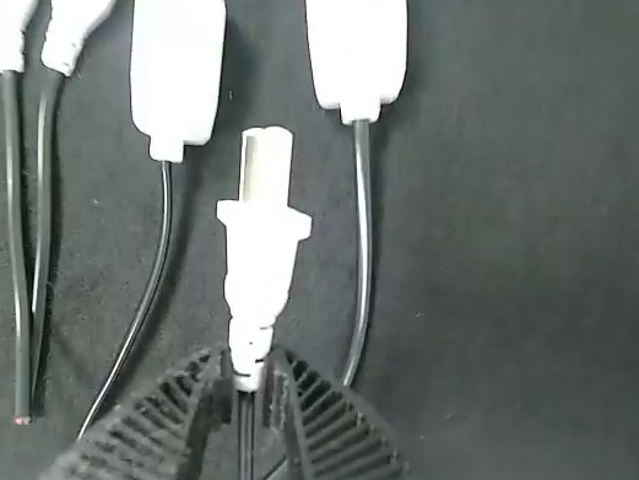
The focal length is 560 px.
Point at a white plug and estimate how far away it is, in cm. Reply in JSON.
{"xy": [356, 20], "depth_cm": 16.6}
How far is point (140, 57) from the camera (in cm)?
17.5
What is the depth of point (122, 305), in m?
0.20
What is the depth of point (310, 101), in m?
0.19
